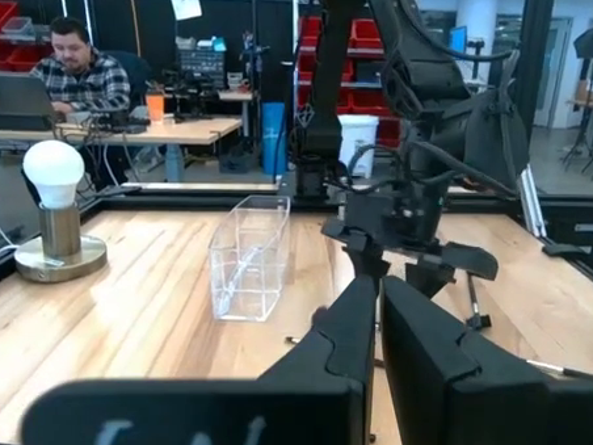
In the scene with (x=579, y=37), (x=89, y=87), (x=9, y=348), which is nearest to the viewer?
(x=9, y=348)

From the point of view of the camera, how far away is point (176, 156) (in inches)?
89.02

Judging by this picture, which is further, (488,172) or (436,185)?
(436,185)

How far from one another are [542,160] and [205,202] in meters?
4.347

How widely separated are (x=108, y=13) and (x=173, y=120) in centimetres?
270.1

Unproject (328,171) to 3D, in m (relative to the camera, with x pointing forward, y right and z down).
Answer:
(0.761, 0.059, -0.091)

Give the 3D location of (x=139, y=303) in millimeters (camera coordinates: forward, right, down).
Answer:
(477, -168, 88)

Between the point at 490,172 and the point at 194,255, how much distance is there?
0.401 metres

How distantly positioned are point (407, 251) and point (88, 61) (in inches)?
104.22

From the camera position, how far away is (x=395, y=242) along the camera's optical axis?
375 millimetres

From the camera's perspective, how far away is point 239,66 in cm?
430.7

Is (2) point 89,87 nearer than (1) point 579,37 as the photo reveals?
Yes

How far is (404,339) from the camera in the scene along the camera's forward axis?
0.259ft

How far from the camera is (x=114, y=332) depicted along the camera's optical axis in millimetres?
427

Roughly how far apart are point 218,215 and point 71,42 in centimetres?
219.4

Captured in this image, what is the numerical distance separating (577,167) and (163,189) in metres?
4.456

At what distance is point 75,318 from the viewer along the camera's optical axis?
17.87 inches

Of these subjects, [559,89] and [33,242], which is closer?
[33,242]

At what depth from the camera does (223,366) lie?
1.231ft

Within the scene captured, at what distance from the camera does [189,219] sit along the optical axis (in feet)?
2.400

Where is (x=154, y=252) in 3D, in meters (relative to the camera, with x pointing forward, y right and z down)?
(0.604, -0.193, 0.041)

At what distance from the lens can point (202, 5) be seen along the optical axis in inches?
165.33

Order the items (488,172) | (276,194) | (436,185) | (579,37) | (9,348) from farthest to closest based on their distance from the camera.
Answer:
(579,37) > (276,194) > (9,348) > (436,185) > (488,172)
